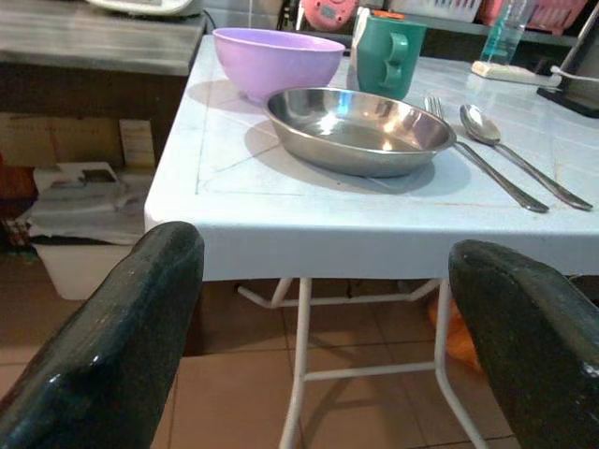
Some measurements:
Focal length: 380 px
Q: whether pixel (498, 329) is farther from the viewer than the plate at (359, 131)
Answer in JSON.
A: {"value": false}
Q: Could you check which is nearer to the camera, pixel (285, 209) or pixel (130, 146)? Answer in JSON.
A: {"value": "pixel (285, 209)"}
Q: How far away does pixel (329, 223) sit from the point where this was shot, in centimeters? Answer in JSON.
A: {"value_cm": 23.2}
Q: What distance is pixel (138, 326) from the camera at, in centimeters? Answer in JSON.
A: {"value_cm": 6.2}
Q: So how far away from us is pixel (7, 60) in this picture, in centimeters? Answer in JSON.
A: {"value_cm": 50.8}
Q: Pixel (455, 151) is how far from the camera, in centimeters? Answer in JSON.
A: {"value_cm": 36.5}
